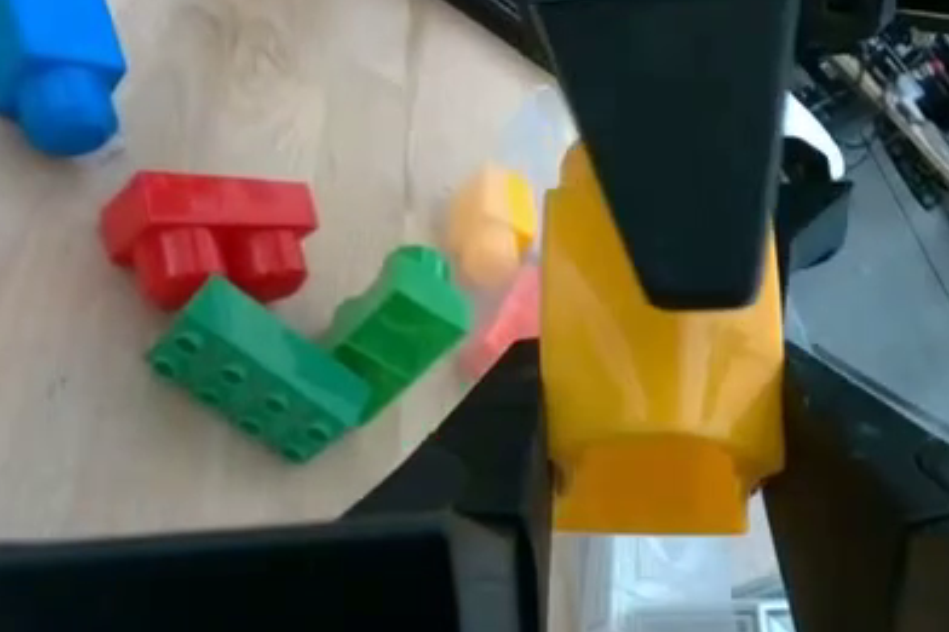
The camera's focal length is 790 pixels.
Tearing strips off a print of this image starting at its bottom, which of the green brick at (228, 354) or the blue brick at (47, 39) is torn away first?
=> the green brick
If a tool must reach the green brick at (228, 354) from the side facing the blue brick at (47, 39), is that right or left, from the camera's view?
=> left
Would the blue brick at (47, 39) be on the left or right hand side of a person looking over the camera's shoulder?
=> left
